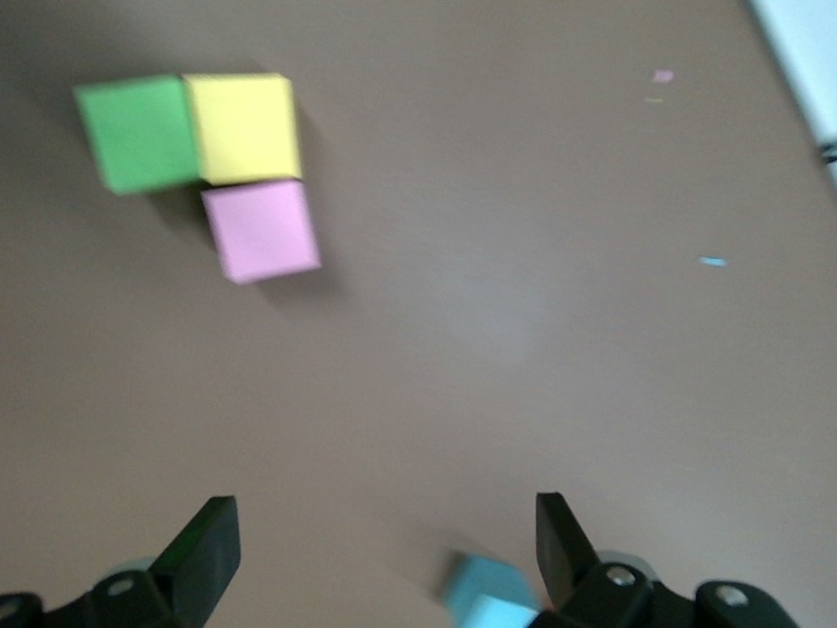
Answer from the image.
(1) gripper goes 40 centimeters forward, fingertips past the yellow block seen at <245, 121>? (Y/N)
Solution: Y.
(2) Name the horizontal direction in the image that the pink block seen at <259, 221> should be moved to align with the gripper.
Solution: Right.
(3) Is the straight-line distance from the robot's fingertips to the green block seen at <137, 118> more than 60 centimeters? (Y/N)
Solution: N.
